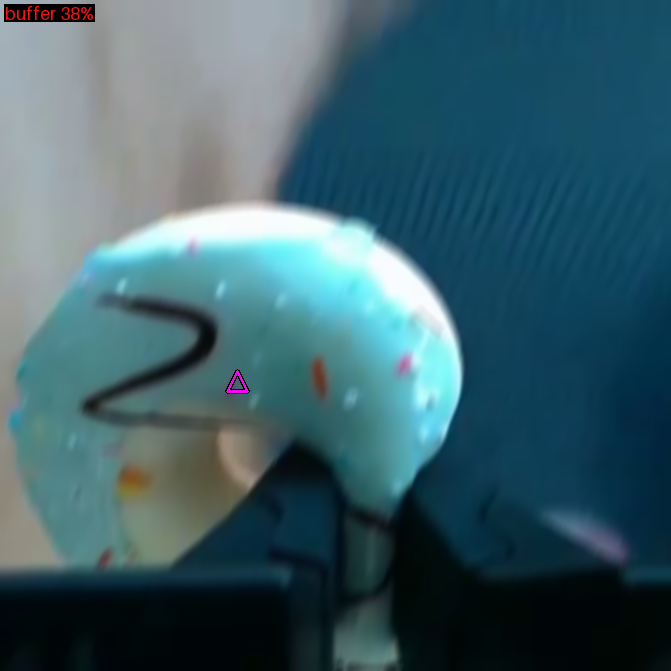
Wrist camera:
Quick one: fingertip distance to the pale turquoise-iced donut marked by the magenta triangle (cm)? 3.3 cm
